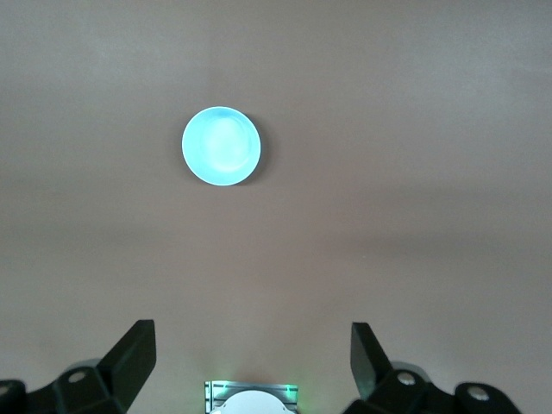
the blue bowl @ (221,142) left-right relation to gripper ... Left
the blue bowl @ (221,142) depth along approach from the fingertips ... 0.402m
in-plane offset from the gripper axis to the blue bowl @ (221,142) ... Left 0.079m / up 0.122m
